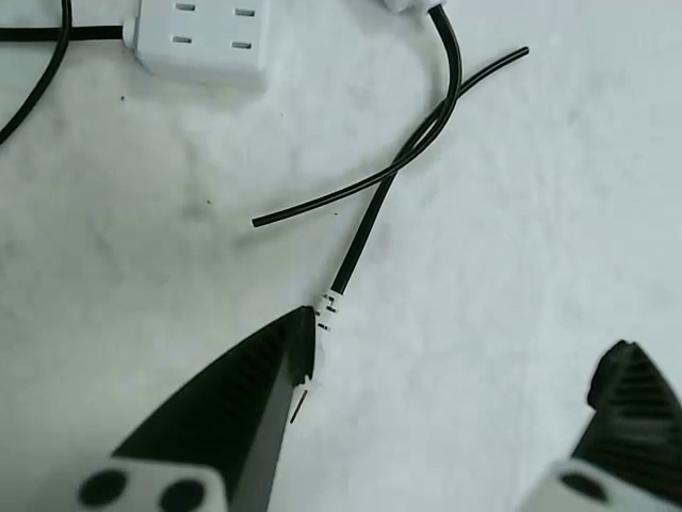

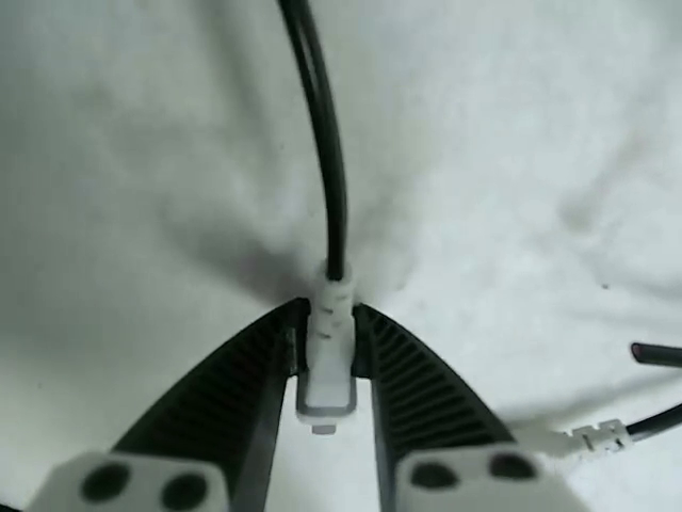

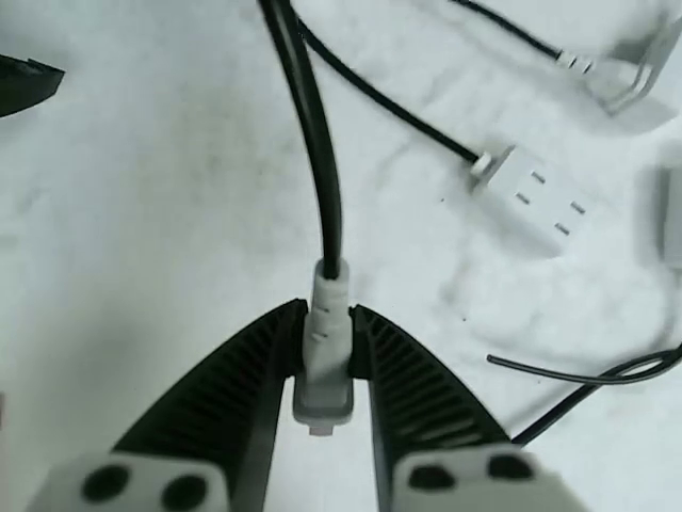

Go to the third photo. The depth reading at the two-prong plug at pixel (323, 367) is 12.2 cm.
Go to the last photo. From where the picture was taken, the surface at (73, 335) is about 21.8 cm away.
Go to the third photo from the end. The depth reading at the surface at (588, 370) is 19.9 cm.
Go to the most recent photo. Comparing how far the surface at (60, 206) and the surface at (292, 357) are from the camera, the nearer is the surface at (292, 357).
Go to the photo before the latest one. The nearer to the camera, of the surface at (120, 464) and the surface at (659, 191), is the surface at (120, 464).
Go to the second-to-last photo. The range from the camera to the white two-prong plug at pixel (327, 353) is 12.0 cm.
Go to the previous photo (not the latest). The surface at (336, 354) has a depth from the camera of 12.0 cm.
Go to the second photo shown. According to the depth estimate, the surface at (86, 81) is 9.7 cm from the camera.
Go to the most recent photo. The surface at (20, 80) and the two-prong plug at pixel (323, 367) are 17.3 cm apart.
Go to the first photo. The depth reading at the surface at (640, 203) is 20.0 cm.
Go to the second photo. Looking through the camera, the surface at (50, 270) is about 12.3 cm away.
